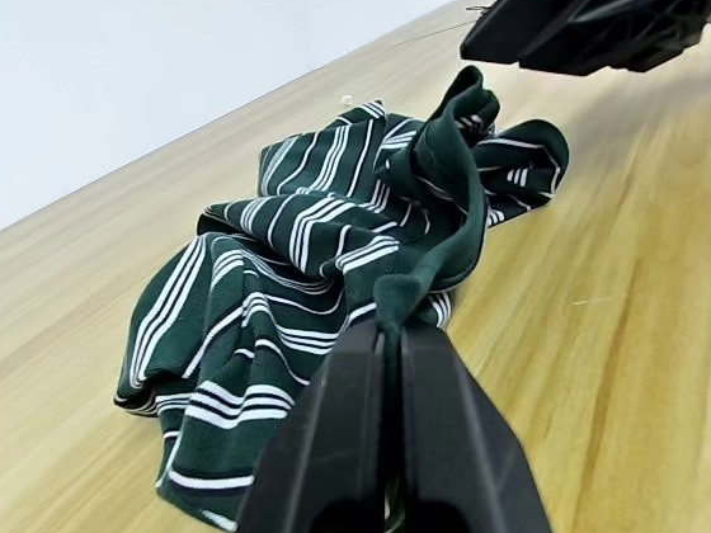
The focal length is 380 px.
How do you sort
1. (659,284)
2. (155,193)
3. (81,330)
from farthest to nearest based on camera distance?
(155,193) > (81,330) > (659,284)

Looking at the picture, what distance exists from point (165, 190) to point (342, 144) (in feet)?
1.024

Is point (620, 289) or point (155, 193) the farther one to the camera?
point (155, 193)

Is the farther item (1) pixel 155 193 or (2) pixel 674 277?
(1) pixel 155 193

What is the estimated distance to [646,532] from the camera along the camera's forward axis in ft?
0.265

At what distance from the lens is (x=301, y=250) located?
159 millimetres

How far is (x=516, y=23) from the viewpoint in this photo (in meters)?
0.200

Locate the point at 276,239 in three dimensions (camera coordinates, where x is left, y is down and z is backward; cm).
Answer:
(3.4, -1.1, -16.7)

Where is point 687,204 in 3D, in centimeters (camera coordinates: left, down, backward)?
(-15.7, -2.9, -17.4)

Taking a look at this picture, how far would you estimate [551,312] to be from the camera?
5.70 inches

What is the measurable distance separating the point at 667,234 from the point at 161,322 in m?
0.213

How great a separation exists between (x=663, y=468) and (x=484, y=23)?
208mm

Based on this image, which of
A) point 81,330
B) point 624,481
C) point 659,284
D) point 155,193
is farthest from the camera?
point 155,193

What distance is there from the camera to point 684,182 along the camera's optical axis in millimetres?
188

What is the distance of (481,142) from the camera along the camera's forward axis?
202 millimetres

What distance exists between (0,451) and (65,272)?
0.231 meters

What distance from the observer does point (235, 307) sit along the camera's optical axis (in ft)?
0.445

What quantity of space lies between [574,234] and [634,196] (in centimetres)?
4.4

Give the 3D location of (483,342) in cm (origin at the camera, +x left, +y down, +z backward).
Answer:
(-4.9, 2.9, -14.2)

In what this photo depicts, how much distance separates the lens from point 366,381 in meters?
0.067

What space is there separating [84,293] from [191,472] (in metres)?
0.280

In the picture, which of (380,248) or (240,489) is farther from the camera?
(380,248)

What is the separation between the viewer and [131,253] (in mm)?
365
